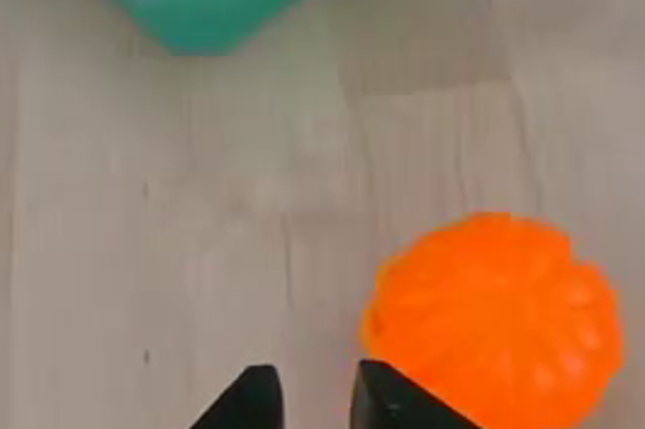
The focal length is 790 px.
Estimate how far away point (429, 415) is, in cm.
8.9
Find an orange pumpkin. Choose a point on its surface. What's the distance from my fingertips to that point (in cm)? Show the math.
Where the fingertips would meet: pixel (299, 407), depth ≈ 11.0 cm
Orange pumpkin: pixel (492, 318), depth ≈ 16.1 cm
Ahead = object depth - fingertip depth = 16.1 - 11.0 = 5.1 cm
Right of the fingertips ≈ 4.5 cm
Down from the fingertips ≈ -0.9 cm
Straight-line distance = √(ahead² + right² + down²) = √(5.1² + 4.5² + (-0.9)²) = 6.9 cm
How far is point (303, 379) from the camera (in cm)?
18.1
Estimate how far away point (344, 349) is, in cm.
18.5
